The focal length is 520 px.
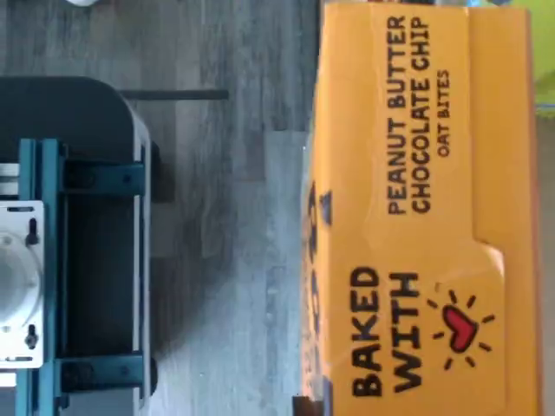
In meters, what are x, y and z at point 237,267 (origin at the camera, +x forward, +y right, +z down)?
(1.001, -0.092, 0.096)

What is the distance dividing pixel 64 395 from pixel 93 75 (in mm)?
639

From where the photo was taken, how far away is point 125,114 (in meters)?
0.678

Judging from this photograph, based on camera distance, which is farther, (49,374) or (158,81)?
(158,81)

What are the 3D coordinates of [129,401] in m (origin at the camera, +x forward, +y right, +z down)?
(0.654, -0.193, 0.229)

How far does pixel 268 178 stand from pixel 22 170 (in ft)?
1.620

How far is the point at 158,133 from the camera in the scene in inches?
39.96

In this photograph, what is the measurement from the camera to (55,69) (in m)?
1.017

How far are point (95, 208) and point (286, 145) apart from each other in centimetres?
45.3

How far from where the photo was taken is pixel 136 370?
0.636 metres

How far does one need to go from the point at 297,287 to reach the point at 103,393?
0.441 m

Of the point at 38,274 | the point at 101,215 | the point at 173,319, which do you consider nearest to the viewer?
the point at 38,274

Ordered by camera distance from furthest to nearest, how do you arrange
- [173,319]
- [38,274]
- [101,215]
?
[173,319], [101,215], [38,274]

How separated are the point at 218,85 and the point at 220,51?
0.068 metres

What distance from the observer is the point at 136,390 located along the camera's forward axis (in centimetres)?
66.6

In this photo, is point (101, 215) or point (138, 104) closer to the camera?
point (101, 215)

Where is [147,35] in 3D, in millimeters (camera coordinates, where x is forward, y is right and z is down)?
(1030, -269, -355)

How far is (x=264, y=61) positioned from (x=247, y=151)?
18.4cm

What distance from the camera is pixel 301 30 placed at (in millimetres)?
1049

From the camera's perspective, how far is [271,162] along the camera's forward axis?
1.022m

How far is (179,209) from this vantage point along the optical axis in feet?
3.299

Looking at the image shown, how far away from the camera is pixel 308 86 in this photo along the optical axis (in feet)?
3.413
